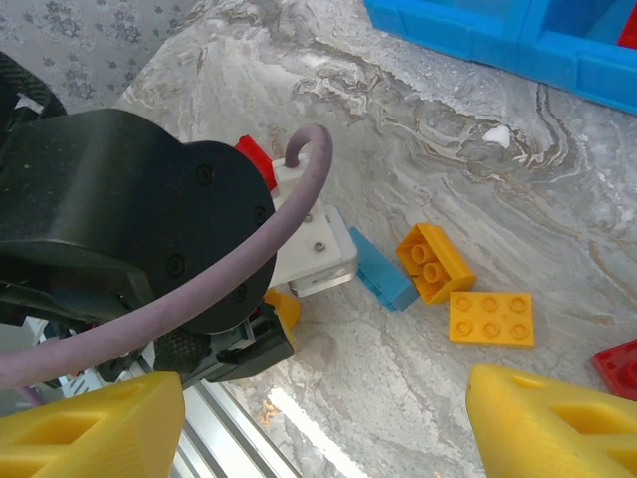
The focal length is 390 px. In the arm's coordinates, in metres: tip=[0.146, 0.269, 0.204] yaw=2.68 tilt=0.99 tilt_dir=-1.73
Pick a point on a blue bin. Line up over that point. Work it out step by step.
Blue bin: pixel (558, 44)
Where the gripper would land: (448, 418)
Error right in the image ≈ 0.115 m
Error up in the image ≈ 0.215 m
Image right, in the arm's axes = (cos(yaw), sin(yaw)) = (cos(2.68), sin(2.68)) = (-0.895, 0.445)
Image up, in the arm's axes = (-sin(yaw), cos(yaw)) = (-0.445, -0.895)
Move = error right × image right + error up × image up = 0.115 × (-0.895, 0.445) + 0.215 × (-0.445, -0.895) = (-0.199, -0.141) m
Target = tip + move = (0.146, 0.269) + (-0.199, -0.141) = (-0.053, 0.128) m
Distance to move = √((-0.199)² + (-0.141)²) = 0.244 m
Lined up before the move (within 0.02 m)? 0.244 ≥ 0.02, so no
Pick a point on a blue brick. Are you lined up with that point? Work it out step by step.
Blue brick: pixel (394, 289)
Where the gripper would land: (448, 418)
Error right in the image ≈ -0.017 m
Error up in the image ≈ 0.077 m
Image right, in the arm's axes = (cos(yaw), sin(yaw)) = (cos(2.68), sin(2.68)) = (-0.895, 0.445)
Image up, in the arm's axes = (-sin(yaw), cos(yaw)) = (-0.445, -0.895)
Move = error right × image right + error up × image up = -0.017 × (-0.895, 0.445) + 0.077 × (-0.445, -0.895) = (-0.019, -0.076) m
Target = tip + move = (0.146, 0.269) + (-0.019, -0.076) = (0.127, 0.193) m
Distance to move = √((-0.019)² + (-0.076)²) = 0.078 m
Lined up (within 0.02 m)? 0.078 ≥ 0.02, so no
